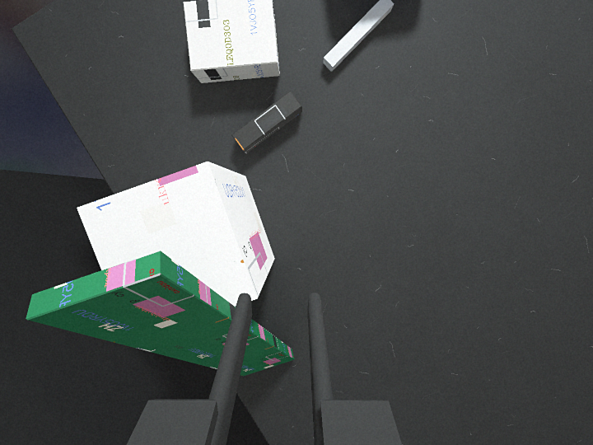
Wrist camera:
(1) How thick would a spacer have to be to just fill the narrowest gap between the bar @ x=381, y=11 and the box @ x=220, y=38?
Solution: approximately 4 centimetres
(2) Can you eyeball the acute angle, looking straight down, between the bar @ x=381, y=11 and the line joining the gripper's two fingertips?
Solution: approximately 45°
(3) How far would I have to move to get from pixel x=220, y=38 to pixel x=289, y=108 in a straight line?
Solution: approximately 8 centimetres
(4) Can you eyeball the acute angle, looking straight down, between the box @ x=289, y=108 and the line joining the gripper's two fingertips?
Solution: approximately 36°
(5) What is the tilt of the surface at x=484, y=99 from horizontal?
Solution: approximately 0°
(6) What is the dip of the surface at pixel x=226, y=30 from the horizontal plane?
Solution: approximately 0°
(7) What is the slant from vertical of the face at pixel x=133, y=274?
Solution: approximately 52°
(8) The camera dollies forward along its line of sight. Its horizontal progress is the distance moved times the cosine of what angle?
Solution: approximately 85°
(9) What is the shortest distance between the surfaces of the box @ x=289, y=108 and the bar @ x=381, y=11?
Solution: approximately 4 centimetres
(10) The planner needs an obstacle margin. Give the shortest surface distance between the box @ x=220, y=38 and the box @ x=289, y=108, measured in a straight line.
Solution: approximately 2 centimetres
